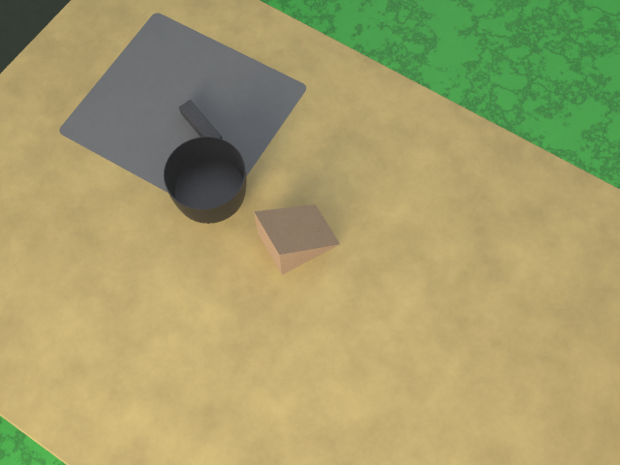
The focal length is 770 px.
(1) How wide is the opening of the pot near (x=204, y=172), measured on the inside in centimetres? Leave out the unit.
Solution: 10
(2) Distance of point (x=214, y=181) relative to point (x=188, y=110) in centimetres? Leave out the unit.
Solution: 11
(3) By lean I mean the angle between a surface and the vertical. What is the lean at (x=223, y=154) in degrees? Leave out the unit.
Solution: 7
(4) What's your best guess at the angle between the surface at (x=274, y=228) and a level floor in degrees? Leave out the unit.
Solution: 39
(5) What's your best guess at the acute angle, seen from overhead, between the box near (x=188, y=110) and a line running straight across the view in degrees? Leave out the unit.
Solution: 52
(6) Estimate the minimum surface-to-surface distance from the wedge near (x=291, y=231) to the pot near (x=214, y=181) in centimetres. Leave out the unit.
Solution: 4
